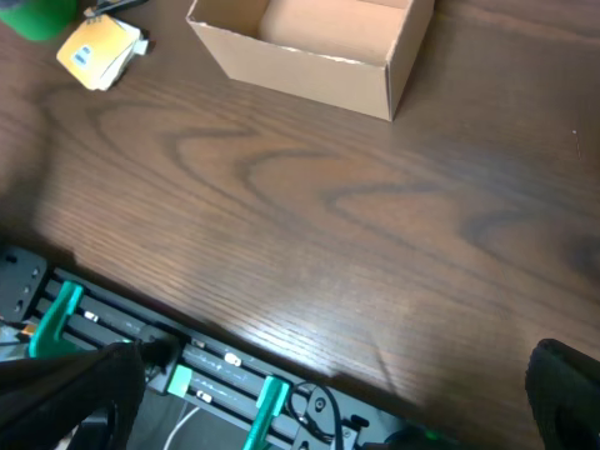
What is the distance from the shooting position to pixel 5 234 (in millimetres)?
490

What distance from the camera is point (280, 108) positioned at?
0.438 metres

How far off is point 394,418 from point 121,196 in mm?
358

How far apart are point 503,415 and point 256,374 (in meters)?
0.214

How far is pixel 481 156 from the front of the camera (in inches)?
14.71

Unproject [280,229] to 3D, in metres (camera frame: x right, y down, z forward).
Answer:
(-0.018, 0.004, 0.408)

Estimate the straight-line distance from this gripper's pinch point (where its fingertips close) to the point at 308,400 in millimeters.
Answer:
277

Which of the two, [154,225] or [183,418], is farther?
[154,225]

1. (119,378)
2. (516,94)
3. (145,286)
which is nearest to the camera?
(119,378)

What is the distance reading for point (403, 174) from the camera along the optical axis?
0.389 m

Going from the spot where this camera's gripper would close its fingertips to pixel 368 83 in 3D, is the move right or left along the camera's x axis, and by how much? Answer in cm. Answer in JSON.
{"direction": "right", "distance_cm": 5.0}

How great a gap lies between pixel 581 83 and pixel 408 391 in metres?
0.333

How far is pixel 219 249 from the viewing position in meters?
0.420

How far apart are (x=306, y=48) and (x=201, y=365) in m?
0.346

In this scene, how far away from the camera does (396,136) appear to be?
39.9cm

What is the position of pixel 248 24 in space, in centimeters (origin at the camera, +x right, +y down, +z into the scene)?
(-5.6, -22.0, 44.9)

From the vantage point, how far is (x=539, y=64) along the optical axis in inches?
14.94

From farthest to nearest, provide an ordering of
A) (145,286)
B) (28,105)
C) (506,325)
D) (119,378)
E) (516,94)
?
(28,105) > (145,286) > (516,94) > (506,325) > (119,378)

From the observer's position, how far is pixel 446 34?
0.410 meters

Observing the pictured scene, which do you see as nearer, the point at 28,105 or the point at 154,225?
the point at 154,225

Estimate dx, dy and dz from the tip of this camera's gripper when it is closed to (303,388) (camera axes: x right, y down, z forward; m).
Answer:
(-0.004, 0.109, 0.262)

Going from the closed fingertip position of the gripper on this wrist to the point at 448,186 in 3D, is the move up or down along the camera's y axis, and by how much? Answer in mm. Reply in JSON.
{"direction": "up", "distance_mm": 71}

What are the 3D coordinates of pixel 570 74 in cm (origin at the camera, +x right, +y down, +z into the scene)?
(26.2, -14.6, 37.0)

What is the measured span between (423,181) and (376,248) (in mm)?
78

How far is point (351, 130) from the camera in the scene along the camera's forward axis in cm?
41.2

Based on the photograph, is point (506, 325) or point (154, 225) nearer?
point (506, 325)

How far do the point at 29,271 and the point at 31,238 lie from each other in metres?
0.061
